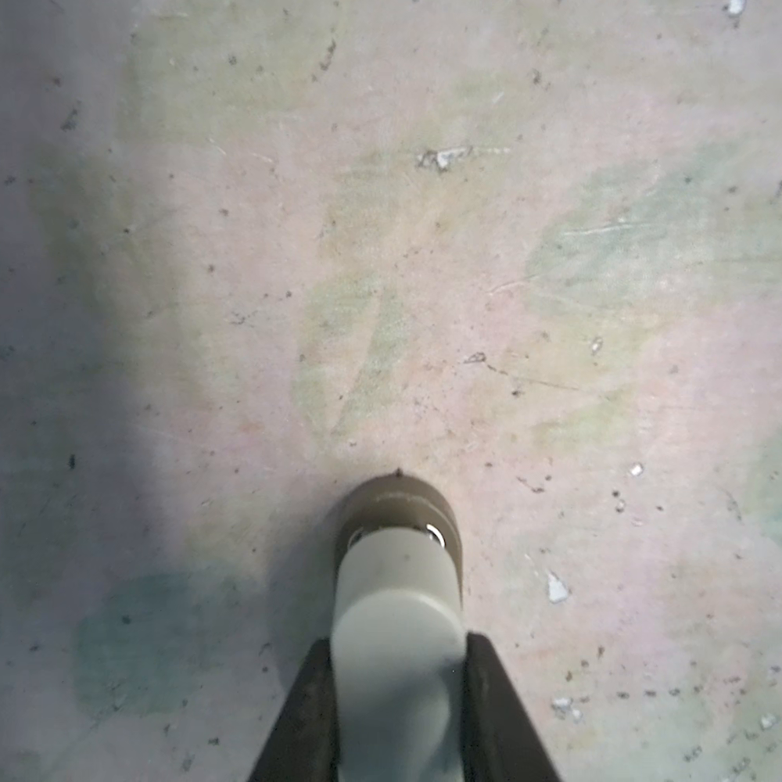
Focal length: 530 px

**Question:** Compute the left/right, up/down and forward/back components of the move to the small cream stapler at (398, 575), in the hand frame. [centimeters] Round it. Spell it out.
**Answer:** Zero centimetres to the right, two centimetres up, zero centimetres back

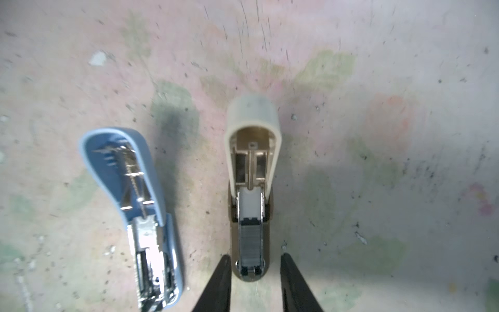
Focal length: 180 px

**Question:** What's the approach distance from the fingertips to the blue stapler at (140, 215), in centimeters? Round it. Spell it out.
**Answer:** Two centimetres

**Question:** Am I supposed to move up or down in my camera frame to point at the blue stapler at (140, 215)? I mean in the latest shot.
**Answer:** Up

